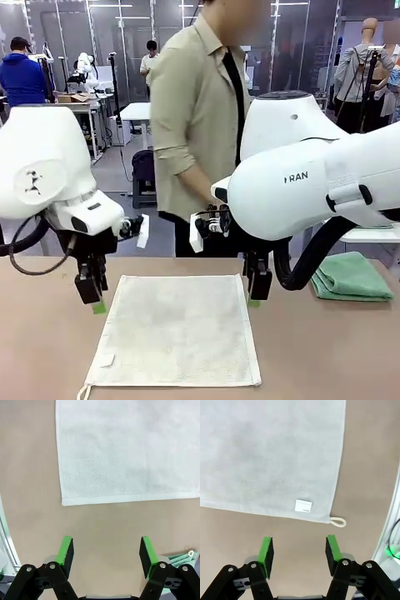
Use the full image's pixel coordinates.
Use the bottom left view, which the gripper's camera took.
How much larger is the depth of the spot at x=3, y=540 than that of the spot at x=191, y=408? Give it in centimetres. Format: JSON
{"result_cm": 20.0}
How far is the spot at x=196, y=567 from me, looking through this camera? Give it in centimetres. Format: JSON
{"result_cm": 185.9}
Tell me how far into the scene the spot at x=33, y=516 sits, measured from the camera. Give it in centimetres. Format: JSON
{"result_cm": 31.6}
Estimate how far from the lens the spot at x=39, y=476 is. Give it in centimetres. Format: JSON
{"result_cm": 28.9}
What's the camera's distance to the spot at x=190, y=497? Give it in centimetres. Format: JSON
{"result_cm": 35.5}
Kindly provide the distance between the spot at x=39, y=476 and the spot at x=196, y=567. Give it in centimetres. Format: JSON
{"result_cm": 252.4}
